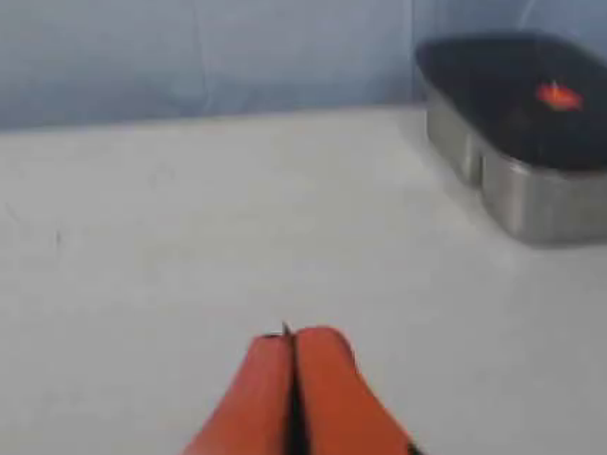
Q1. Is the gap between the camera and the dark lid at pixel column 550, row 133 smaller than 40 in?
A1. Yes.

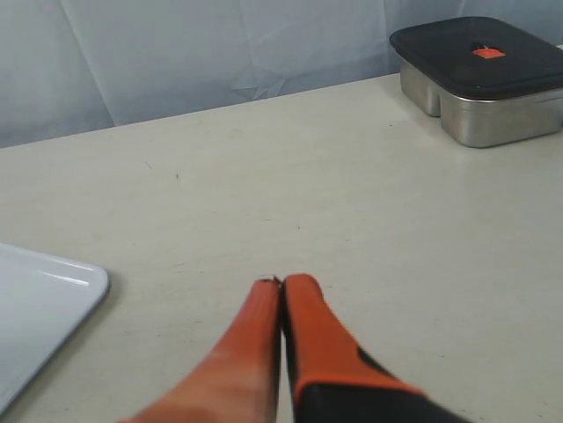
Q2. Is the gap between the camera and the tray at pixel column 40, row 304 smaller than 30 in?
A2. Yes.

